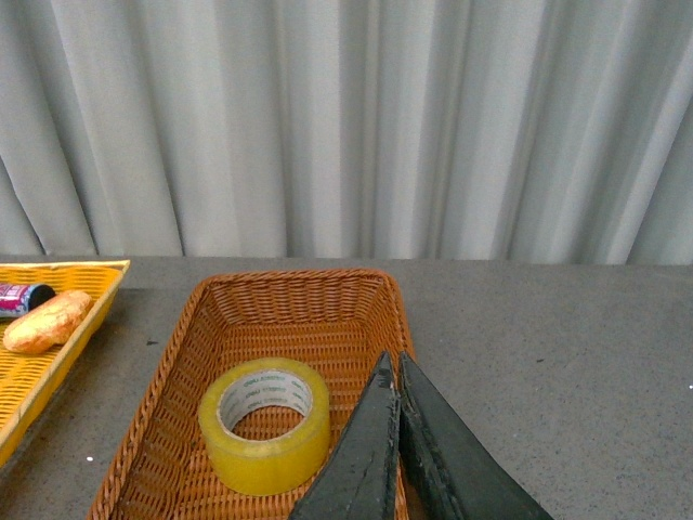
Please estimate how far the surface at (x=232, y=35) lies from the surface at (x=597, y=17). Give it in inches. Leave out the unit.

18.3

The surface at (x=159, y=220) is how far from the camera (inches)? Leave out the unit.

26.8

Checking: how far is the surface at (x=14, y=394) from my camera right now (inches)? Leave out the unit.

17.8

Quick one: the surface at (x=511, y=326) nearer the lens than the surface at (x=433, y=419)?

No

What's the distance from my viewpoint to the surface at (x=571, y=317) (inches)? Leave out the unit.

22.8

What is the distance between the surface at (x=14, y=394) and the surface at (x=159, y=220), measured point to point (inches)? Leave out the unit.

12.4

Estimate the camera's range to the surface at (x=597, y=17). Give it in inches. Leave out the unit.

21.4

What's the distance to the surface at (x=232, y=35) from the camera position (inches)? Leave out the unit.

21.3

